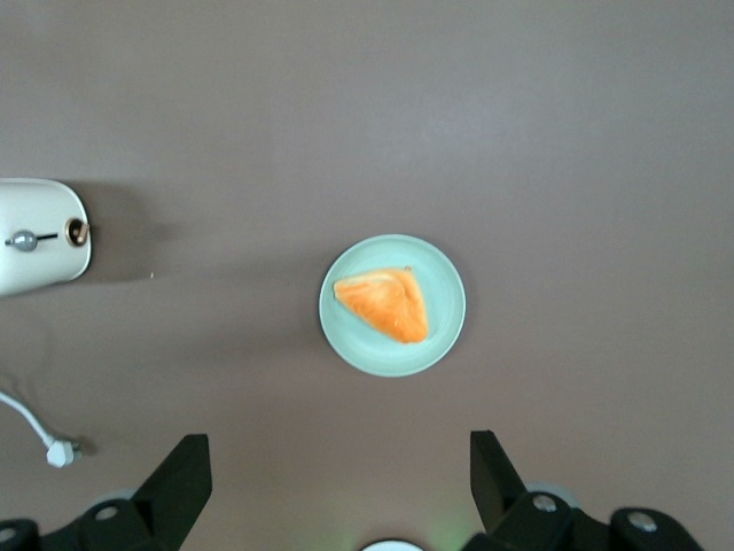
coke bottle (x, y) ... Not in this picture
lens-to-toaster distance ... 0.52 metres
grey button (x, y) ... (20, 240)
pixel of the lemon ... Not in view
